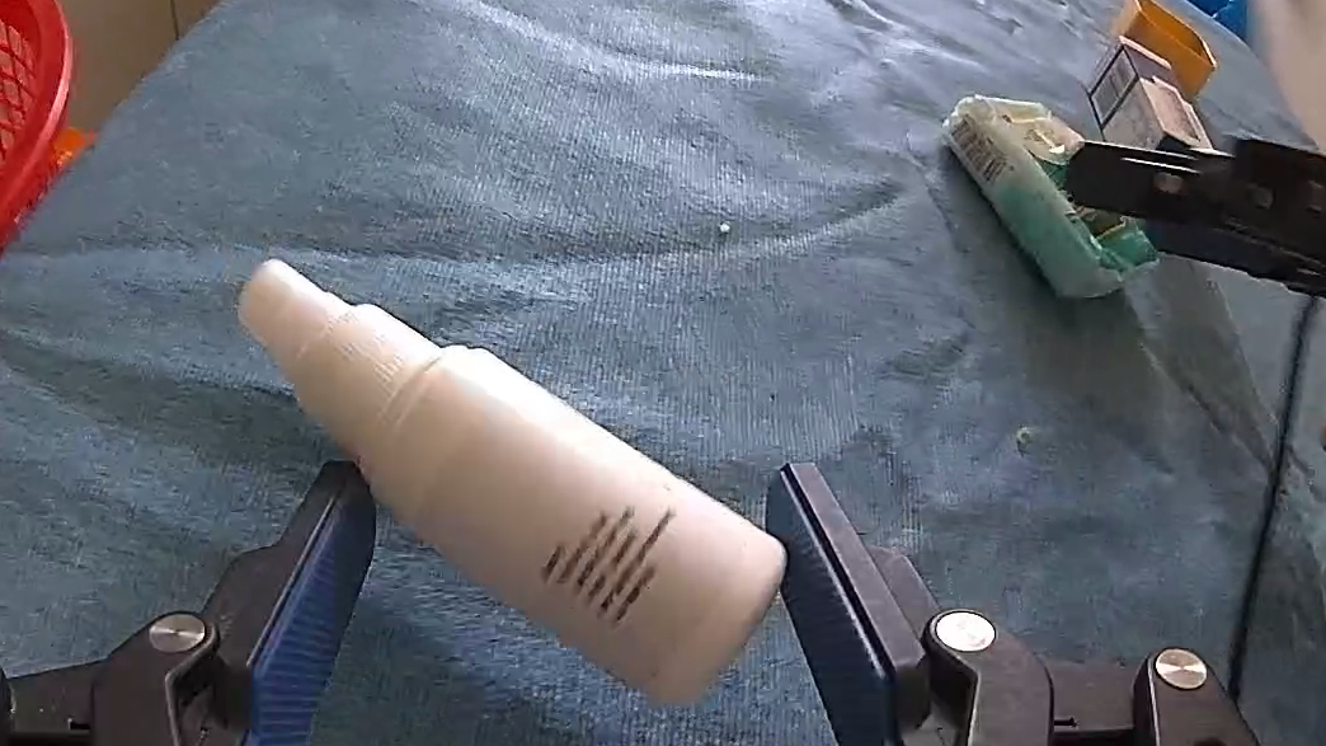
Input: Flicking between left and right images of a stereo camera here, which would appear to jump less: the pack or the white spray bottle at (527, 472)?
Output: the pack
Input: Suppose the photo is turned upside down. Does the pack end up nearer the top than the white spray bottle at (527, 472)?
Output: no
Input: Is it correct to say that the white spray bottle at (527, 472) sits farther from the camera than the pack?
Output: no
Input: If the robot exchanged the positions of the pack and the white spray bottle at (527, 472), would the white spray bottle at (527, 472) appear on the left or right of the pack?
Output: right
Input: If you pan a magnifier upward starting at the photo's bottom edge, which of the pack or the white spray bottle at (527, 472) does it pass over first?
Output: the white spray bottle
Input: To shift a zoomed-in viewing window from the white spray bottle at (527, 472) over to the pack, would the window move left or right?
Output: right
